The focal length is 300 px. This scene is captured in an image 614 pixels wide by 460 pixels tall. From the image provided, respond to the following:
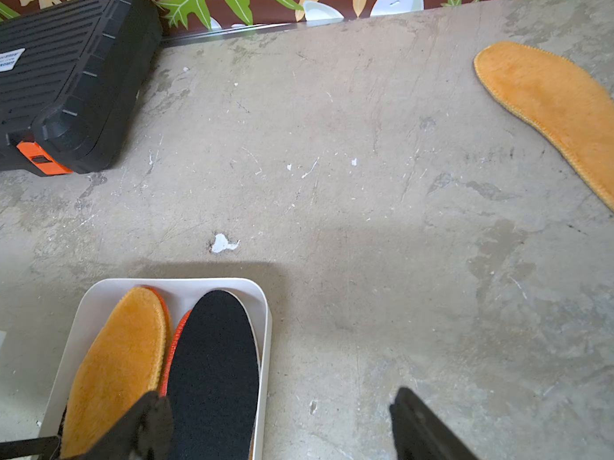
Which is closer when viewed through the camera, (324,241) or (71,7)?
(324,241)

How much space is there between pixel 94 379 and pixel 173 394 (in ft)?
0.255

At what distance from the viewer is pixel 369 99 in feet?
1.187

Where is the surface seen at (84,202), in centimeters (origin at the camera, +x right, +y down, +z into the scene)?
(-29.7, -3.4, 36.4)

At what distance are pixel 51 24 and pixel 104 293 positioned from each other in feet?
1.337

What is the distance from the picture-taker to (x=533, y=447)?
0.213 metres

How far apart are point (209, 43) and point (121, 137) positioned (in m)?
0.205

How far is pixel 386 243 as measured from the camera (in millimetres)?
285

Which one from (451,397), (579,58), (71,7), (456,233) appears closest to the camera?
(451,397)

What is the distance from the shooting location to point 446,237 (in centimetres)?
28.0

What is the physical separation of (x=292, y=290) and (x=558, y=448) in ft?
0.679

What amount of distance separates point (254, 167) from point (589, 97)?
0.326 meters

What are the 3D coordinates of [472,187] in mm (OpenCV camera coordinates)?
(151, -36, 297)

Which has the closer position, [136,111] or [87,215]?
[87,215]

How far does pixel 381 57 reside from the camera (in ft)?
1.276

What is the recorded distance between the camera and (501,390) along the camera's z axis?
0.749 ft

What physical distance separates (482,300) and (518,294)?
0.087ft

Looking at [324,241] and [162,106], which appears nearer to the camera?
[324,241]

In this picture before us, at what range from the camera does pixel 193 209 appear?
334 millimetres

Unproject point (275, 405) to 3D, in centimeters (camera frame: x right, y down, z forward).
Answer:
(-2.7, 13.5, 24.0)

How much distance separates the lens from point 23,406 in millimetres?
264

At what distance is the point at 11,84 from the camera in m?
0.357

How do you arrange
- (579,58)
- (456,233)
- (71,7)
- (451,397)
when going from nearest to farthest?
(451,397), (456,233), (579,58), (71,7)
